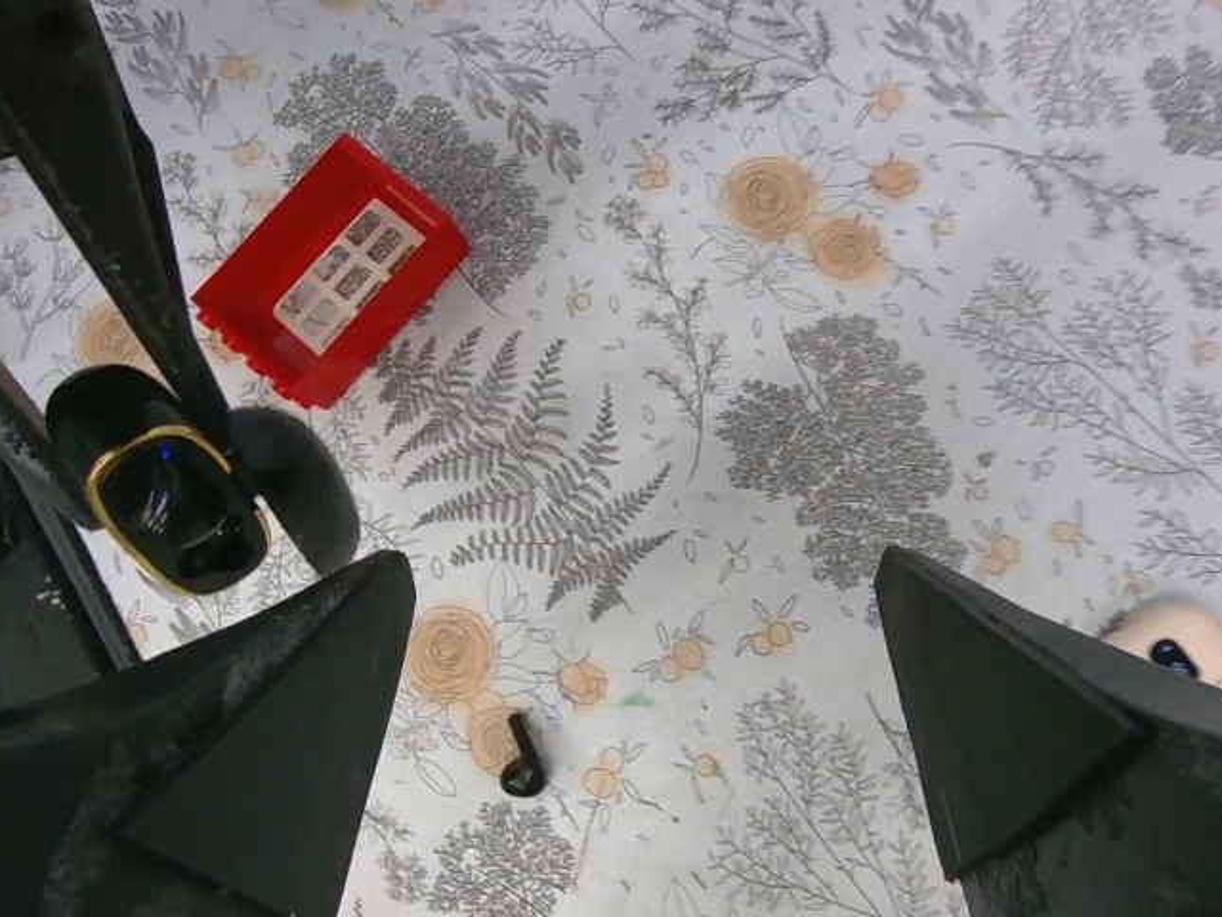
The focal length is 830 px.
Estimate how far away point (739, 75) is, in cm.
37.4
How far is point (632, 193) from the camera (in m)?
0.368
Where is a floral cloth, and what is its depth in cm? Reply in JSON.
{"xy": [951, 277], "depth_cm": 34.9}
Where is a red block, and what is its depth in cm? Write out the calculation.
Location: (356, 249)
Endpoints: (268, 216), (394, 333)
Span in the image = √((394 − 268)² + (333 − 216)²) = 172 px
Actual span ≈ 7.1 cm
Depth = focal length × actual span ÷ span in the image = 830 × 7.1 ÷ 172 = 34.3 cm
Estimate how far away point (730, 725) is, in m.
0.325
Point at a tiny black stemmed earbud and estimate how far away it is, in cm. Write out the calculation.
Location: (524, 778)
Endpoints: (524, 715), (524, 797)
Span in the image = 797 − 715 = 82 px
Actual span ≈ 3.1 cm
Depth = focal length × actual span ÷ span in the image = 830 × 3.1 ÷ 82 = 31.4 cm
